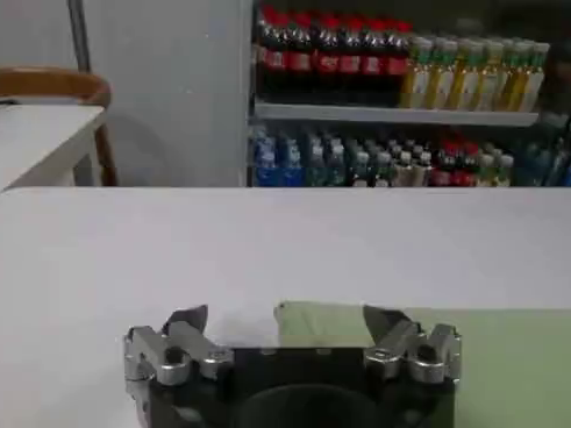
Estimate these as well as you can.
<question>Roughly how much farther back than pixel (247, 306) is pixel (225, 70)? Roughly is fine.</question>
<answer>1.32 metres</answer>
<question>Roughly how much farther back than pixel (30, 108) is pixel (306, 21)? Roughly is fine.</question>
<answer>0.40 metres</answer>
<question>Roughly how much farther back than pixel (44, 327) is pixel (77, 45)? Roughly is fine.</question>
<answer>1.24 metres</answer>
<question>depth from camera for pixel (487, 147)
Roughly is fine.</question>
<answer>1.41 metres</answer>
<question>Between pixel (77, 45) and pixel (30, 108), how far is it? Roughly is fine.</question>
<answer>0.96 metres</answer>
